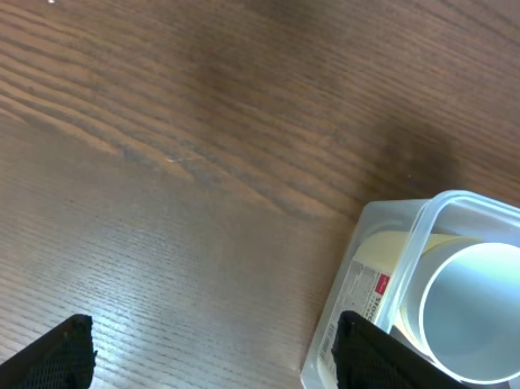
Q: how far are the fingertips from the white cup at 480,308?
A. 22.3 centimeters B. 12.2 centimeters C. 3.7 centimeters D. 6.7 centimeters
A
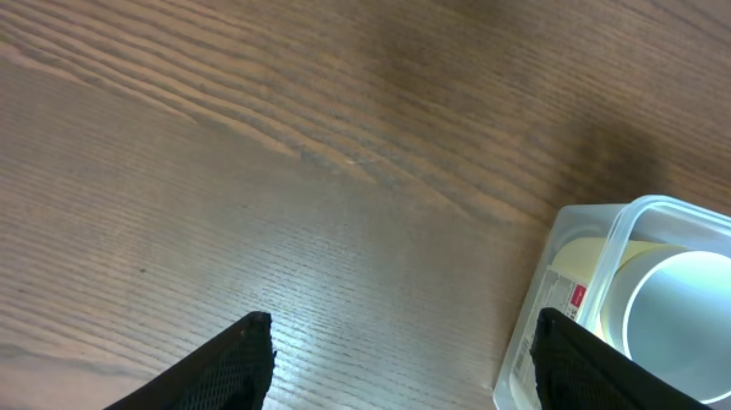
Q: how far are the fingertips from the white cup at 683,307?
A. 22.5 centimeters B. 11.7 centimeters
A
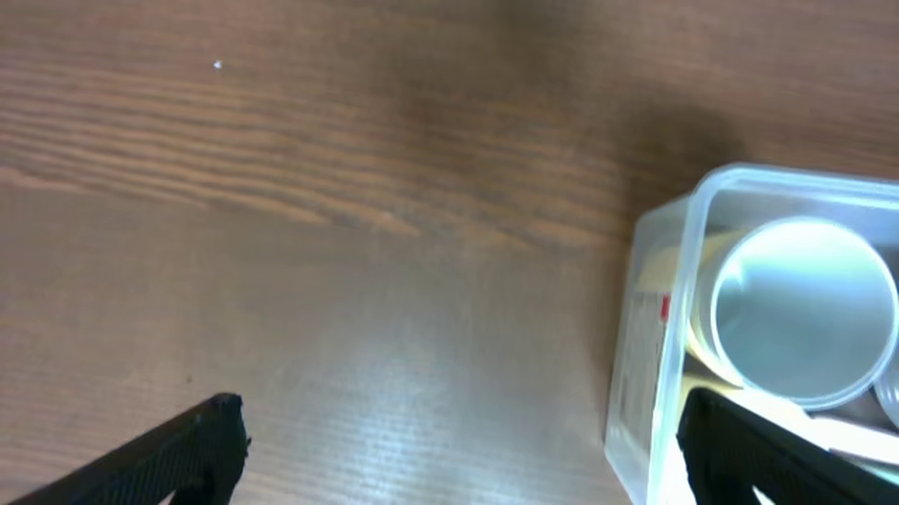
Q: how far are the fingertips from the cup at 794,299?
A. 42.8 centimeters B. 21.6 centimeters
B
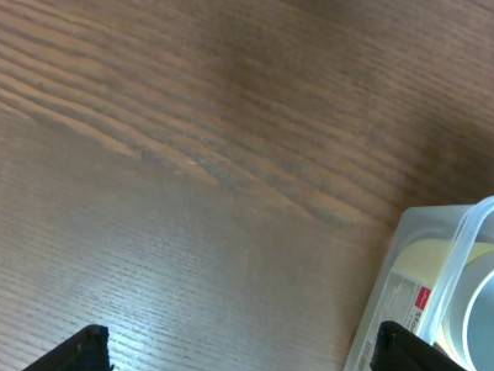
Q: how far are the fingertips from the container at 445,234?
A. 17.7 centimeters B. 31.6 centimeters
A
